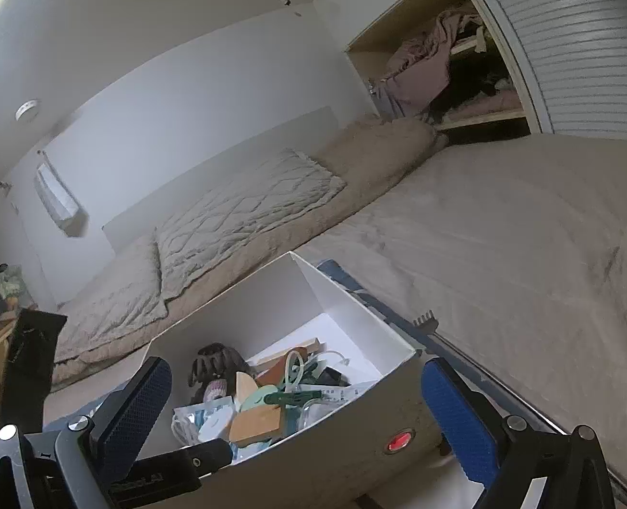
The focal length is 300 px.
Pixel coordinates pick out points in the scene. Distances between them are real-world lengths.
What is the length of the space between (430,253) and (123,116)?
1.276 metres

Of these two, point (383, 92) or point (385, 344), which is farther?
point (383, 92)

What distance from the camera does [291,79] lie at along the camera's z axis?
3.903ft

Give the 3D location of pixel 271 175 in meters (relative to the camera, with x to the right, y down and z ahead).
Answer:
(-0.144, -0.276, 1.004)

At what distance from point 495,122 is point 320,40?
2.960ft

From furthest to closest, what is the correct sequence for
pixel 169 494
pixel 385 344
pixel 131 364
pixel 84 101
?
pixel 84 101, pixel 131 364, pixel 385 344, pixel 169 494

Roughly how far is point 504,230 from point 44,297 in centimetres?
172.4

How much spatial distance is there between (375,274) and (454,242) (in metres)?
0.156

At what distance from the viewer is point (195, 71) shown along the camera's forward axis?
41.21 inches

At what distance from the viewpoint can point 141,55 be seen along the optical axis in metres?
0.943

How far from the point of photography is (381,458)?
0.540 feet

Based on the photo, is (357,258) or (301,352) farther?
(357,258)

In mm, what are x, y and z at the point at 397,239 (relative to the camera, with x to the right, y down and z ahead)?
(176, -32, 605)

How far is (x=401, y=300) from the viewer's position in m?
0.416

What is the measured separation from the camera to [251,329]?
17.10 inches

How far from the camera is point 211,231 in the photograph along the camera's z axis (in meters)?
0.897

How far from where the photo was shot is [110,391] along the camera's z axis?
0.529m

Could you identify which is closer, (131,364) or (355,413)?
(355,413)

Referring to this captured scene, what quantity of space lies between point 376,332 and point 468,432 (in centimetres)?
14.5

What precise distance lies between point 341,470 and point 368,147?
1100 mm

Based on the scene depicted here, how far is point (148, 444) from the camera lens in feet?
0.747

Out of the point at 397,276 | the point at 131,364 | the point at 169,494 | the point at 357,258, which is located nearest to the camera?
the point at 169,494

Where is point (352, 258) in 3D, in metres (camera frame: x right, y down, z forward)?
(0.083, 0.009, 0.626)
